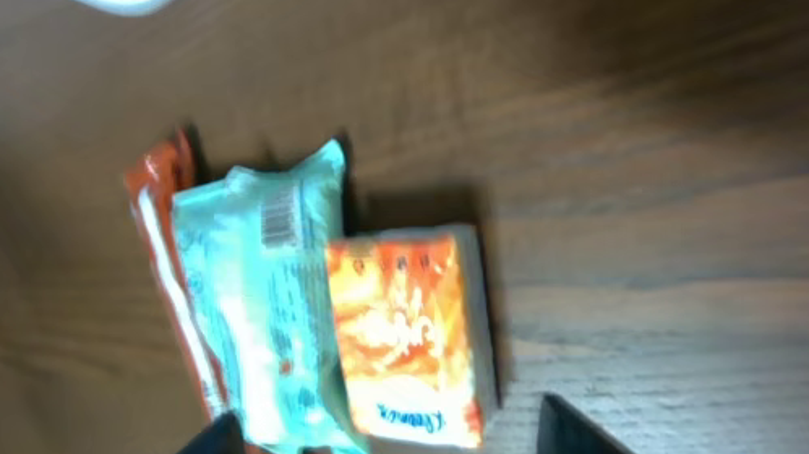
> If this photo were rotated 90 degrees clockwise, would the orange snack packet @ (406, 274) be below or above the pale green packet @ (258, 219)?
below
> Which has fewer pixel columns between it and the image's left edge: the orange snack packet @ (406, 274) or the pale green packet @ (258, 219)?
the pale green packet
